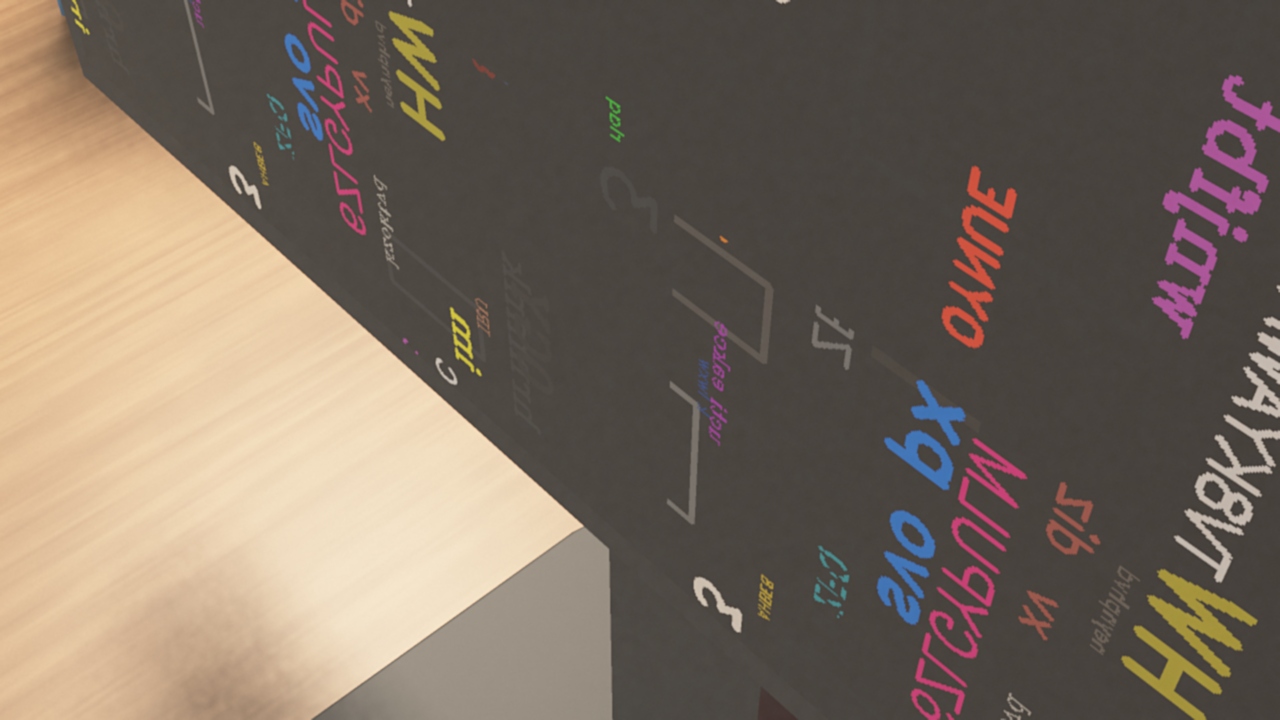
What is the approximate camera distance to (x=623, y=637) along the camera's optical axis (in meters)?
0.436

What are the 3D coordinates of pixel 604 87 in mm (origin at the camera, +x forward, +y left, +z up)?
(285, 6, 49)

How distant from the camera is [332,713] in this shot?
20.36 inches

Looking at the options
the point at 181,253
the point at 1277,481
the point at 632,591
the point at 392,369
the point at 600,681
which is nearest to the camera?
the point at 1277,481

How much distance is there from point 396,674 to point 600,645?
0.068 m

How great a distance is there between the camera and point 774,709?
1.319 feet

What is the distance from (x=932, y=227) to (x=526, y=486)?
0.373 metres

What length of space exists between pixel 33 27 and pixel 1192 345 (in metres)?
0.707

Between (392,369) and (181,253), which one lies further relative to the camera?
(181,253)

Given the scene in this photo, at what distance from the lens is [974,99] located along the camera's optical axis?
0.217 m

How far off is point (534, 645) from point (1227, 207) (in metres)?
0.375

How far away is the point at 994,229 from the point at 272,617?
1.271 ft

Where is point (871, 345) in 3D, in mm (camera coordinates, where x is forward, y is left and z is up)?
(263, -38, 2)

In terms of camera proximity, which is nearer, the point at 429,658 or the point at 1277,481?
the point at 1277,481

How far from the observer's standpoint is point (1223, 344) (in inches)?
8.08

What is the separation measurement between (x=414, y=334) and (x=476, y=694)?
15.9 cm

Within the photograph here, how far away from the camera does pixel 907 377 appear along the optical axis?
260mm

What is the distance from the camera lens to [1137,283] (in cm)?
21.1

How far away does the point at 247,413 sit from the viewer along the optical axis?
618mm

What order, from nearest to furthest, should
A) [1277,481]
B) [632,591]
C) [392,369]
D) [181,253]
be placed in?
[1277,481], [632,591], [392,369], [181,253]

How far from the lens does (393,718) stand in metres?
0.516

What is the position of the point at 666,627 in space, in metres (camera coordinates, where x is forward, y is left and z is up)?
(0.411, -0.007, -0.069)
